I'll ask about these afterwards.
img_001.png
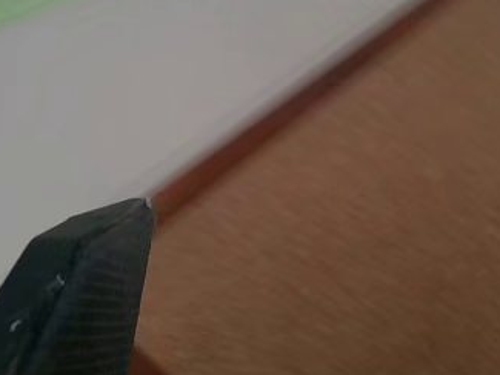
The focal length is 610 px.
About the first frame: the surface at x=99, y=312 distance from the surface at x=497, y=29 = 359 millimeters
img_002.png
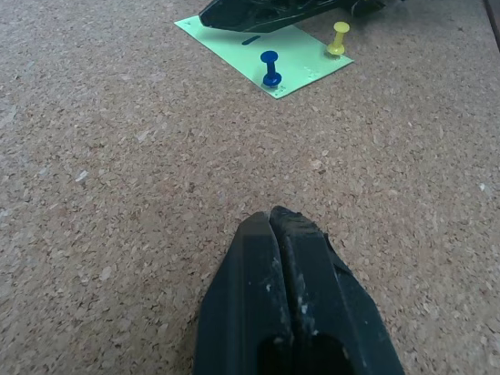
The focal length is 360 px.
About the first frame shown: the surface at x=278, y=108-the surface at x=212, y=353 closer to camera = the surface at x=212, y=353
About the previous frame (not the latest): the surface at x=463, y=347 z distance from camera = 213 millimeters
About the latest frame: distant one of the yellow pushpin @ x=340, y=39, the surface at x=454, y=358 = the yellow pushpin @ x=340, y=39
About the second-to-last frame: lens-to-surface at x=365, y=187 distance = 275 millimeters
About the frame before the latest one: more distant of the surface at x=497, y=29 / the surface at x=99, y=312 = the surface at x=497, y=29
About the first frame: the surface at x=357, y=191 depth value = 274 millimeters
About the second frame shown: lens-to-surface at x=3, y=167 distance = 113 millimeters
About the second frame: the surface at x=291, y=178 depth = 120 millimeters
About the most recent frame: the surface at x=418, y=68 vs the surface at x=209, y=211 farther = the surface at x=418, y=68
